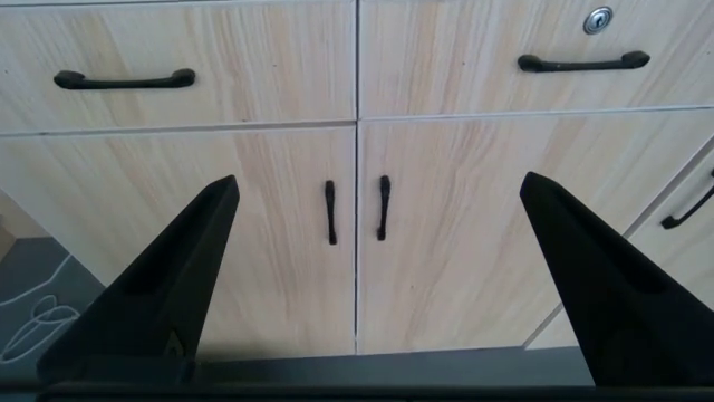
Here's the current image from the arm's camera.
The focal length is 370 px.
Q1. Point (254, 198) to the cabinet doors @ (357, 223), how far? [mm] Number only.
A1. 176

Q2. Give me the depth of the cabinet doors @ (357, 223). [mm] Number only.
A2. 617

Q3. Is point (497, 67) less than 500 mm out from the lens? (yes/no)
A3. yes

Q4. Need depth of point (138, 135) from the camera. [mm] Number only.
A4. 426

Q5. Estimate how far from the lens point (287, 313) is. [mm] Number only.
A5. 811

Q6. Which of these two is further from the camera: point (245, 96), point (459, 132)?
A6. point (459, 132)

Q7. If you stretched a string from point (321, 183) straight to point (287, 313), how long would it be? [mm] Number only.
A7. 407

